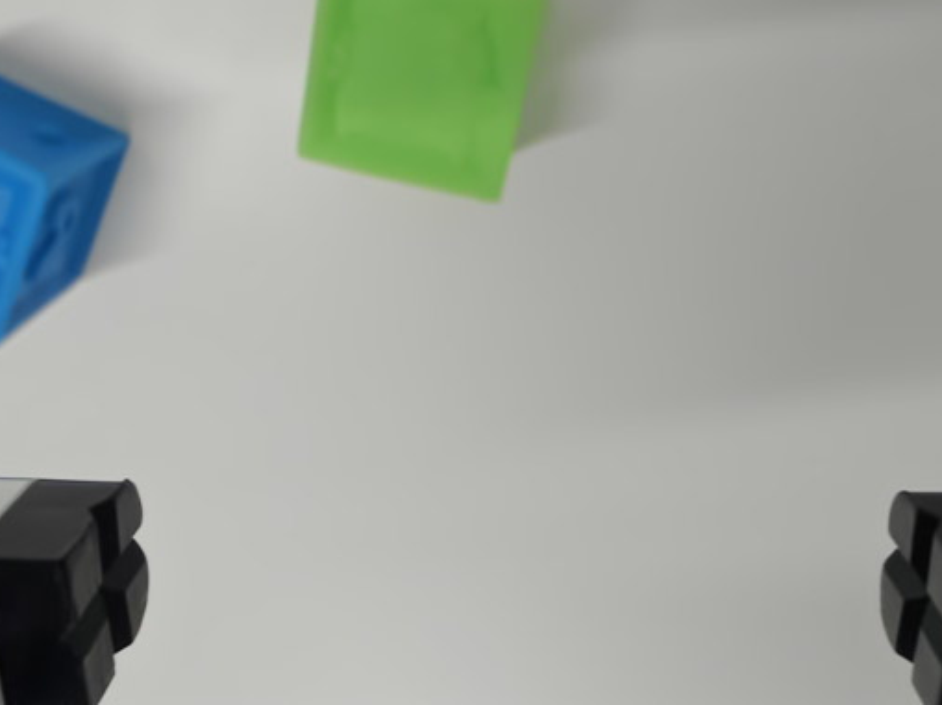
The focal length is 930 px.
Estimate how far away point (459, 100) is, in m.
0.233
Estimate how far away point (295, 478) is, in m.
0.325
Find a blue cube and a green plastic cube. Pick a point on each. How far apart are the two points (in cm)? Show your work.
Blue cube: pixel (21, 167), depth ≈ 23.8 cm
Green plastic cube: pixel (428, 37), depth ≈ 22.7 cm
Gap in the image plane ≈ 10.8 cm
Depth gap = 23.8 − 22.7 = 1.1 cm
Total distance = √(gap in the image plane² + depth gap²) = √(10.8² + 1.1²) = 10.9 cm
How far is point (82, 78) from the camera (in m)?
0.282
